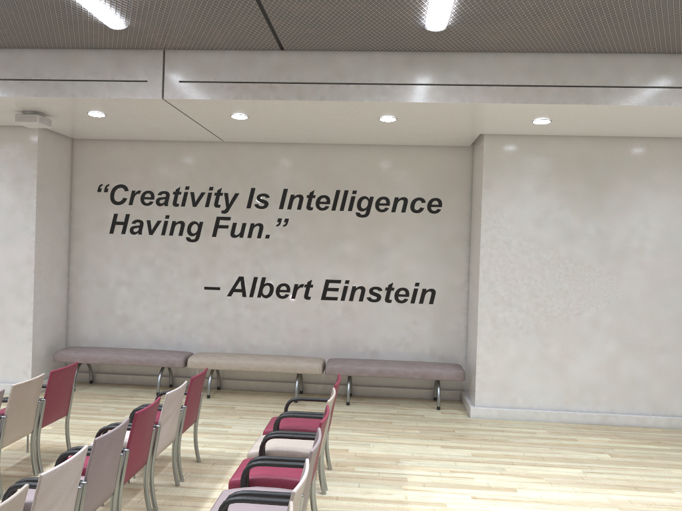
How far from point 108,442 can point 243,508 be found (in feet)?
2.94

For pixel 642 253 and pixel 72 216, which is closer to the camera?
pixel 642 253

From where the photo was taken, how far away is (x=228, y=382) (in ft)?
27.4

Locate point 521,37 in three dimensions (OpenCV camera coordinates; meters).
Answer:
(1.64, -1.99, 5.36)

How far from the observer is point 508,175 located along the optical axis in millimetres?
7281

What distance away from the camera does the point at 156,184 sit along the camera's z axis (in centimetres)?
847

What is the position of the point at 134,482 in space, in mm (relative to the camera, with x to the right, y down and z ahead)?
(-1741, 1911, 4973)

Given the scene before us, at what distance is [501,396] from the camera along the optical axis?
288 inches

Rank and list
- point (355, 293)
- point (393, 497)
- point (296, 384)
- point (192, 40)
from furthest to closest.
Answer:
1. point (355, 293)
2. point (296, 384)
3. point (192, 40)
4. point (393, 497)

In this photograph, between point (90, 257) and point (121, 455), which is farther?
point (90, 257)

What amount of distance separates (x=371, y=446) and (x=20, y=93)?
5155 mm

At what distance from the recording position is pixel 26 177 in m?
7.72

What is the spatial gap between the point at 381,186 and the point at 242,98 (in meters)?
2.84

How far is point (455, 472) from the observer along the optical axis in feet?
17.9

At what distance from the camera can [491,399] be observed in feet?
24.0

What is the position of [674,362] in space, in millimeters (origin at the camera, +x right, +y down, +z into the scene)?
(4035, 1296, 7150)

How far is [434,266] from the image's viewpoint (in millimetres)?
8194

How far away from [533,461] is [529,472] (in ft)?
1.03

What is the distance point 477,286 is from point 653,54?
3.19m

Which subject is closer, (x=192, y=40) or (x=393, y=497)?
(x=393, y=497)

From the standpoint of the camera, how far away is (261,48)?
19.3ft

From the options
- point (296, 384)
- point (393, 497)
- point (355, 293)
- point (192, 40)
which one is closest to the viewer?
point (393, 497)

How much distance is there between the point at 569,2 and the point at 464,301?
14.5ft
